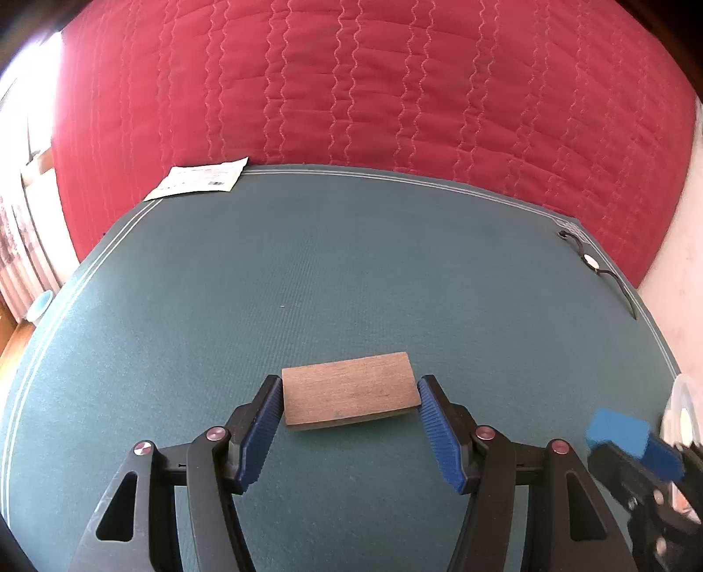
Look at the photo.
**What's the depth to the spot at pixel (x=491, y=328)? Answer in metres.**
0.180 metres from the camera.

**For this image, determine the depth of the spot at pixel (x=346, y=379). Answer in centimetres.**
It's about 11.4 centimetres away.

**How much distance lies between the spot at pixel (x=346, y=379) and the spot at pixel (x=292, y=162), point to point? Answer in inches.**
14.1 inches or so.

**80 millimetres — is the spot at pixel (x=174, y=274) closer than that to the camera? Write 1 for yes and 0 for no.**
0

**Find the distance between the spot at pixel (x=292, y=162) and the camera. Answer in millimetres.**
355 millimetres or so.

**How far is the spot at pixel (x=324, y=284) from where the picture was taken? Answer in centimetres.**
Its depth is about 19.2 centimetres.

